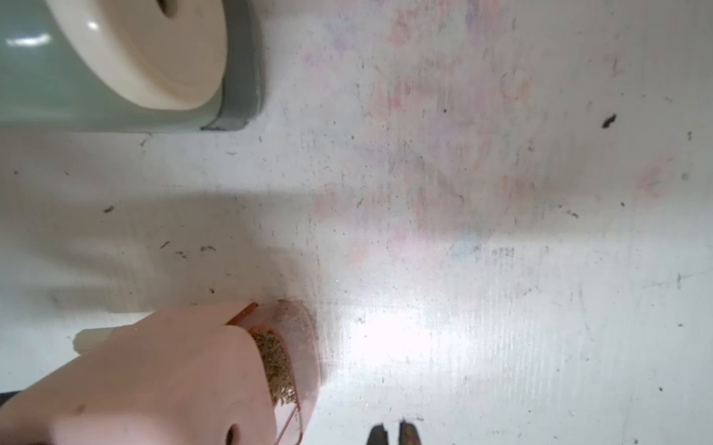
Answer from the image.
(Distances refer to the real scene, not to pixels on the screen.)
* **direct distance the spot at (x=13, y=329)–the spot at (x=56, y=160):** 9.7 cm
* **distance from camera to the spot at (x=56, y=160):** 18.4 cm
* **dist the spot at (x=147, y=298) to the spot at (x=440, y=226):** 15.3 cm
* **the spot at (x=414, y=166) camera depth:** 15.2 cm
* **the spot at (x=440, y=226) distance from viewpoint:** 15.4 cm
* **spatial distance the spot at (x=461, y=342) to the spot at (x=414, y=166):** 8.2 cm
* **depth at the spot at (x=147, y=298):** 18.8 cm
